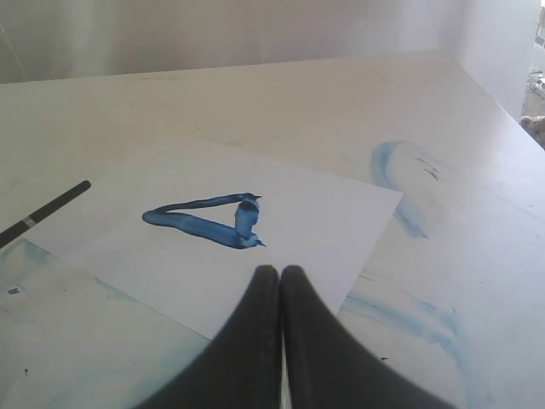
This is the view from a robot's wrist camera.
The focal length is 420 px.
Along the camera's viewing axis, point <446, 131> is 0.48 m out.
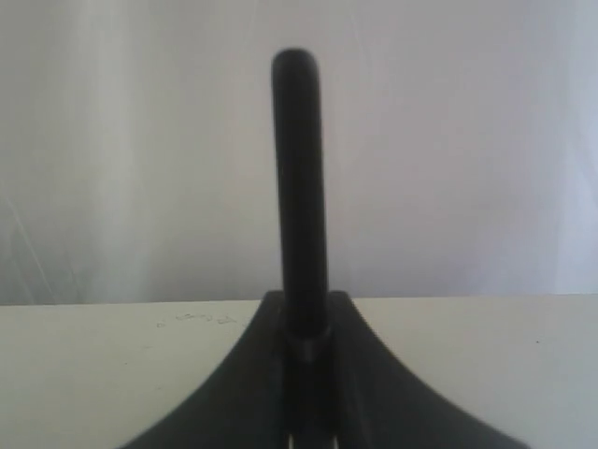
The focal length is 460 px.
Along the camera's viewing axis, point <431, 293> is 0.61 m out.
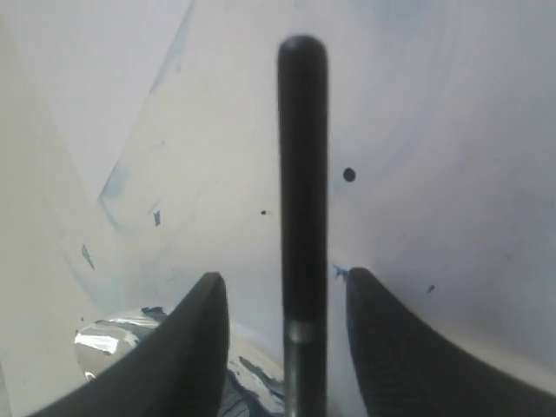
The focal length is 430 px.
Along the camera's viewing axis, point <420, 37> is 0.10 m out.
